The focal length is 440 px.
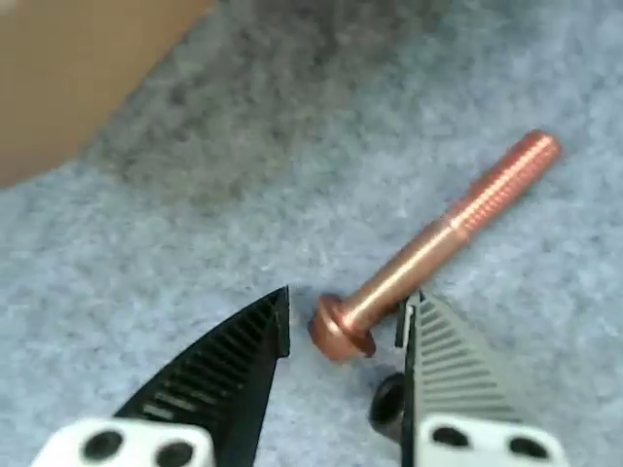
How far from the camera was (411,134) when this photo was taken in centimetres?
10.7

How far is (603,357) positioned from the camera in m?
0.13

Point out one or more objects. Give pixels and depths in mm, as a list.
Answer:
- grey counter (242,175): 112 mm

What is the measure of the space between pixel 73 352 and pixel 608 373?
16.4 centimetres

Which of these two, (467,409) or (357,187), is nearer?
(467,409)

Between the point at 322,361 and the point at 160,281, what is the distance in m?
0.05

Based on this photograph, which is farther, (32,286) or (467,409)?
(32,286)

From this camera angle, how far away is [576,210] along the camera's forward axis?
11.3 cm

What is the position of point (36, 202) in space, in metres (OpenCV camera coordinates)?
(-0.070, -0.007, 0.117)

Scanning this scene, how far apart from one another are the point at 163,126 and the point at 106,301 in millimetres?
56

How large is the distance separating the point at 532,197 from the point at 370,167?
0.04 m

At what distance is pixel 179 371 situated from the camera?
9.2 centimetres

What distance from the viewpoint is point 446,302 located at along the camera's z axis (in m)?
0.13

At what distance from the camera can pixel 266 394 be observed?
110mm

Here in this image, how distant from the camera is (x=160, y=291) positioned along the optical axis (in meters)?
0.13

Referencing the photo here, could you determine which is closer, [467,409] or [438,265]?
[467,409]

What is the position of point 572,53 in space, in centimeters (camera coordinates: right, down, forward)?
(5.9, -3.8, 9.8)

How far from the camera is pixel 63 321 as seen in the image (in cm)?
13.2
